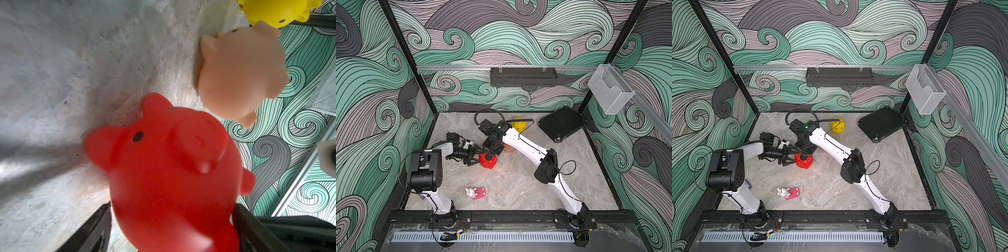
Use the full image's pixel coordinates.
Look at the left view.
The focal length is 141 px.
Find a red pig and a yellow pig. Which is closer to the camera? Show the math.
Red pig: pixel (167, 170), depth: about 7.7 cm
Yellow pig: pixel (276, 10), depth: about 21.4 cm
Compare the depths: 7.7 < 21.4
Closer to the camera: red pig
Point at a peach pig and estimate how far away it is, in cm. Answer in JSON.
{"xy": [239, 72], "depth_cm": 16.7}
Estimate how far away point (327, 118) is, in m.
0.617
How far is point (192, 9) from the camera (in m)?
0.144
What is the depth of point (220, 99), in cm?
19.2
